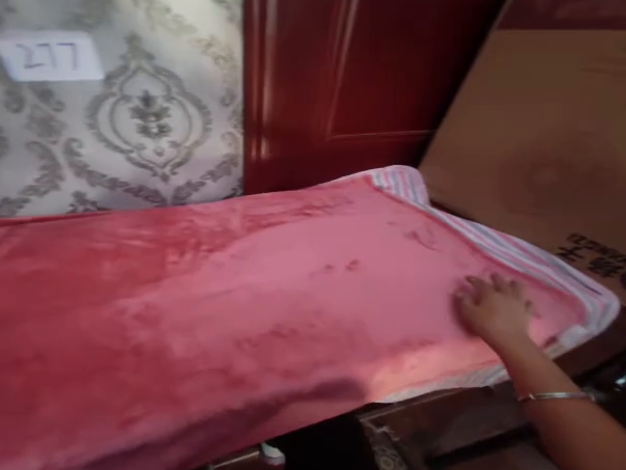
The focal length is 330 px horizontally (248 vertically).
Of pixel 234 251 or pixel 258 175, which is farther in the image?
pixel 258 175

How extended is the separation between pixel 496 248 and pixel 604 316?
0.689 feet

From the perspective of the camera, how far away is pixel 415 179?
3.083 ft

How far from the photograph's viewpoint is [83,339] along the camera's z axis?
1.177 feet

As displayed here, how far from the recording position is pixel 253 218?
2.253 feet

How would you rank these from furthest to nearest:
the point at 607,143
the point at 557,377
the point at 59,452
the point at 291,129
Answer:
the point at 291,129, the point at 607,143, the point at 557,377, the point at 59,452

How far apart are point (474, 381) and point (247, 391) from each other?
609 mm

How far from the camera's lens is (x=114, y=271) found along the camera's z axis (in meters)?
0.475

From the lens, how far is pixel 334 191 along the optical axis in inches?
33.32

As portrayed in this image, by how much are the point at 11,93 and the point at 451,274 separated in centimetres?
80.8

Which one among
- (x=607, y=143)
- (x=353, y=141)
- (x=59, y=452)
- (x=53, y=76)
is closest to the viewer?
(x=59, y=452)

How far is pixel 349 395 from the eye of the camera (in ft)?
1.347

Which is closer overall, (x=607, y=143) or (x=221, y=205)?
(x=607, y=143)

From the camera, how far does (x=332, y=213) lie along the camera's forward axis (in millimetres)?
751

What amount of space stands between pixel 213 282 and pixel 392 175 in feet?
2.145

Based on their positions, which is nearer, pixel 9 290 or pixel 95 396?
pixel 95 396

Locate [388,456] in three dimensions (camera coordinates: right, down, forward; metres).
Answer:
(0.209, 0.819, 0.911)

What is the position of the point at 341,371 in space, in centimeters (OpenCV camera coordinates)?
(3.2, 21.1, 38.2)

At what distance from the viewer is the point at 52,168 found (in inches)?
22.65

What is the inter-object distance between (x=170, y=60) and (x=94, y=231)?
398mm

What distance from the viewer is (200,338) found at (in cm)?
39.0

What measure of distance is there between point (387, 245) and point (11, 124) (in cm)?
70.8

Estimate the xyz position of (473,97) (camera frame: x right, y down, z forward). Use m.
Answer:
(0.305, -0.351, 0.771)
